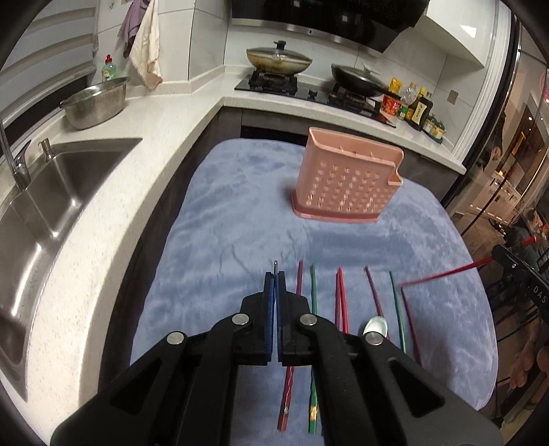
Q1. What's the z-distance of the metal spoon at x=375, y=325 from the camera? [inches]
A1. 9.5 inches

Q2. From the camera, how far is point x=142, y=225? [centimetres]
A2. 28.2 centimetres

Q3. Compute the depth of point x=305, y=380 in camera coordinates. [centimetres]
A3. 19.6 centimetres

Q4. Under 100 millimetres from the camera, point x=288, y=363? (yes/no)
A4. yes

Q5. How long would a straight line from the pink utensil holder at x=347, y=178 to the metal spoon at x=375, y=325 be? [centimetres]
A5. 22.3 centimetres

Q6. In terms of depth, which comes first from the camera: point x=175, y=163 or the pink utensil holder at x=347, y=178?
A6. the pink utensil holder at x=347, y=178

